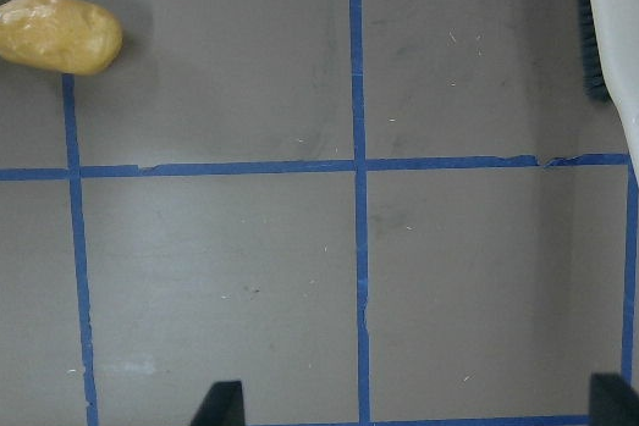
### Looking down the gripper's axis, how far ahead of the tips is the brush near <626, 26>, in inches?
11.2 in.

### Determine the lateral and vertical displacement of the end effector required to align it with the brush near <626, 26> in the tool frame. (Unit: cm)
Right by 17.8 cm, up by 15.0 cm.

